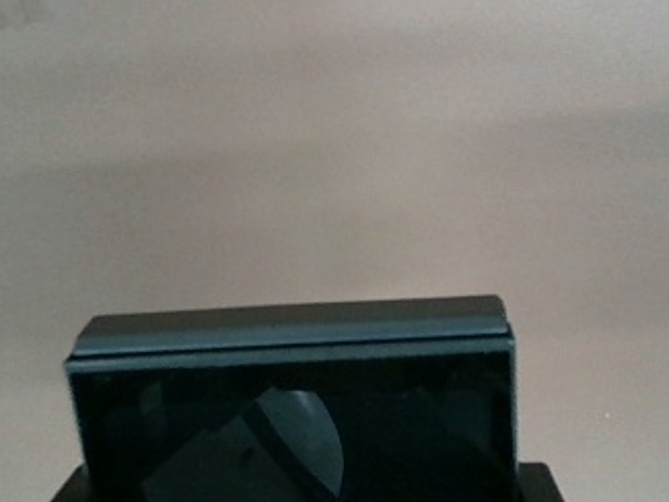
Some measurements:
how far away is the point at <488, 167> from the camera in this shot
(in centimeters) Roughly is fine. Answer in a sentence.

From the look of it, the point at <488, 167> is 29 centimeters from the camera.

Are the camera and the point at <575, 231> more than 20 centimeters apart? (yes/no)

Yes

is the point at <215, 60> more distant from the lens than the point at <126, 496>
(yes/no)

Yes

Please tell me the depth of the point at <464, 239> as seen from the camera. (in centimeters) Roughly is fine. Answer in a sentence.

The estimated depth of the point at <464, 239> from the camera is 30 centimeters.

